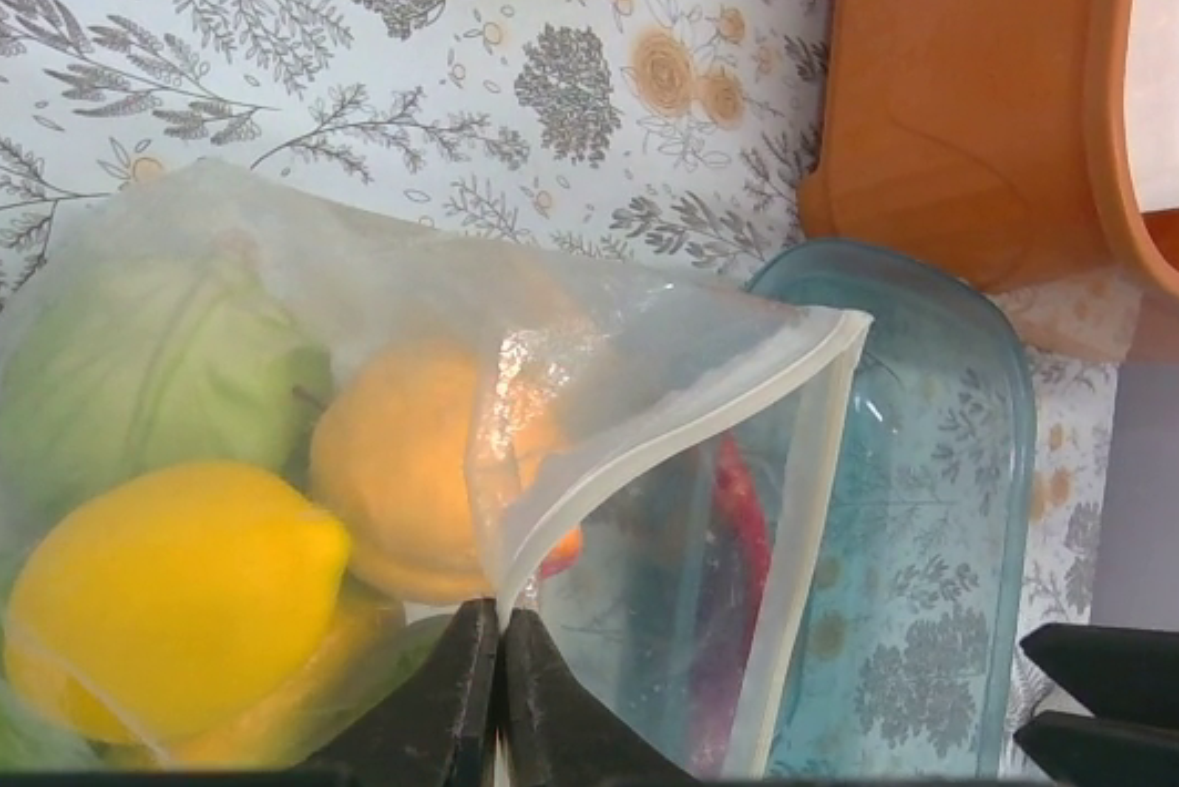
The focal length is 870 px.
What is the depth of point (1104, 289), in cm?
40.6
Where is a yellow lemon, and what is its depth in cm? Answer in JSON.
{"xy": [173, 599], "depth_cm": 20.9}
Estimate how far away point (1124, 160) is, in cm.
33.5
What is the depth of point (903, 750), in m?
0.573
